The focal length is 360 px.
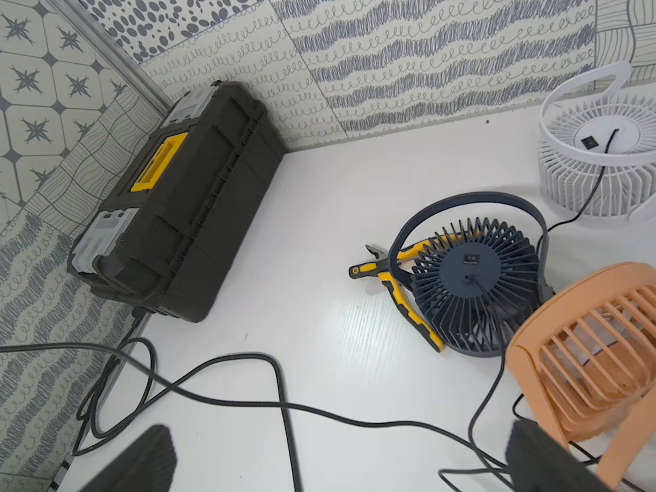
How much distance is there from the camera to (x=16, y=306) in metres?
0.63

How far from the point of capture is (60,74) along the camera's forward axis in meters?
0.68

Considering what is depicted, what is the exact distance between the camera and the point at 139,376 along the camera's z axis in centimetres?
64.3

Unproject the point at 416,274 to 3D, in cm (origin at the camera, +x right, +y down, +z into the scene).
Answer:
(9.8, 2.9, 39.8)

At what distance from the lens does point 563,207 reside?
40.5cm

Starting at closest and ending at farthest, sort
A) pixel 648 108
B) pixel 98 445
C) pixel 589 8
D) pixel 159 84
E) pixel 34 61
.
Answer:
pixel 648 108 < pixel 589 8 < pixel 98 445 < pixel 34 61 < pixel 159 84

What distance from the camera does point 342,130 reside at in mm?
723

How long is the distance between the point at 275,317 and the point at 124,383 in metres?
0.32

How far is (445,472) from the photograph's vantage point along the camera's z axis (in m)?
0.34

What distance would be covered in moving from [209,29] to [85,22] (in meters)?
0.27

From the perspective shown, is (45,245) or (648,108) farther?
(45,245)

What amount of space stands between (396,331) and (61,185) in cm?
66.3

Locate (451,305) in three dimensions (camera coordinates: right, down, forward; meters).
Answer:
(0.125, 0.055, 0.361)

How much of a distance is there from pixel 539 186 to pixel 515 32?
202mm

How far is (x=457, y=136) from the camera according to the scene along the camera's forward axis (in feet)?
1.85

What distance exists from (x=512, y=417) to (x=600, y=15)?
0.46 m

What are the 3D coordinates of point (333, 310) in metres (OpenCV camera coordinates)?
(0.008, 0.084, 0.508)

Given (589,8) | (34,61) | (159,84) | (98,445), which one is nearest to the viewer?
(589,8)

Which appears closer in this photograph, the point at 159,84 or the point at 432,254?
the point at 432,254

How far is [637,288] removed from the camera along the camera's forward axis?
0.768ft

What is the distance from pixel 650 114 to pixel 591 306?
0.833ft

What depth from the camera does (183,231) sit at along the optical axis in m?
0.58
